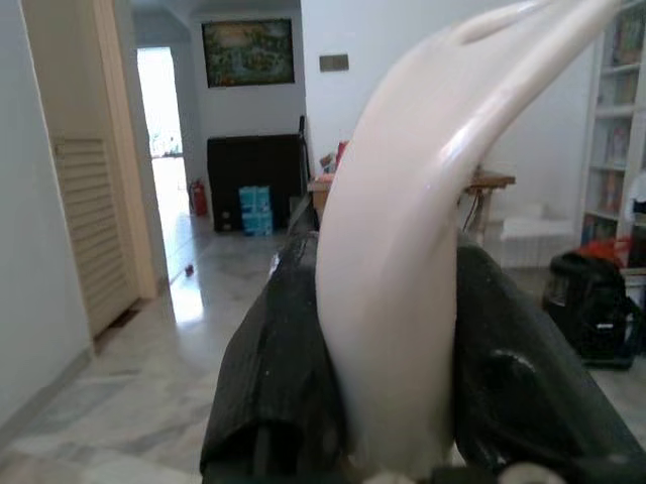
Distance of the point at column 337, row 350 from the lens?
The camera is 6.2 cm from the point at column 337, row 350.
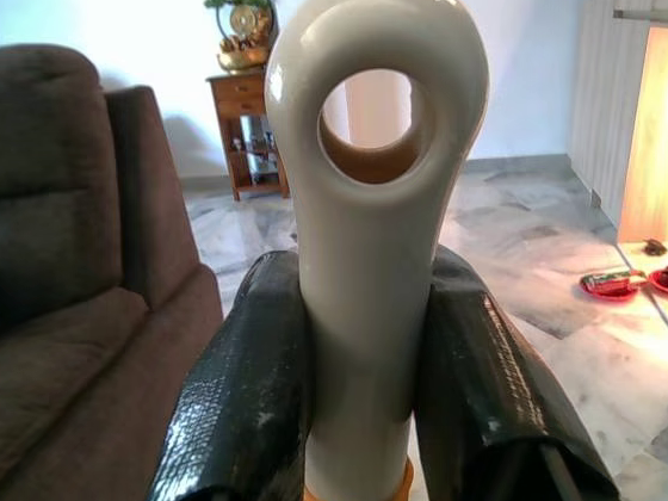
Distance of the point at column 45, row 237 from the lens?
The camera is 79.5 cm from the point at column 45, row 237.
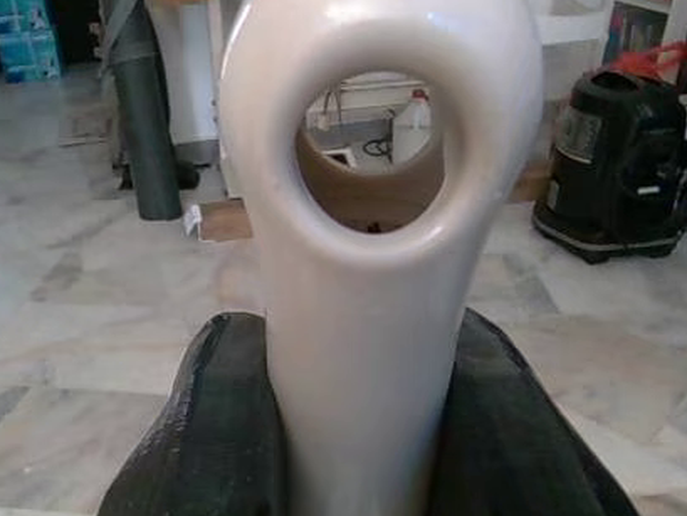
Distance of the point at column 306, row 301 from the lens?
The camera is 6.5 cm from the point at column 306, row 301.
